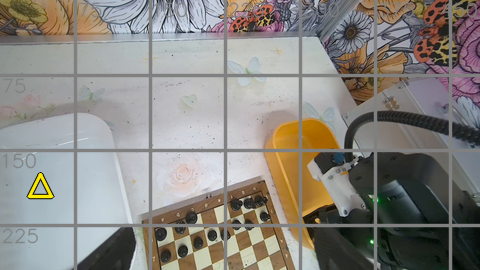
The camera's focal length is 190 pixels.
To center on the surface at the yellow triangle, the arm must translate left.
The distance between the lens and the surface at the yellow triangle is 29 centimetres.
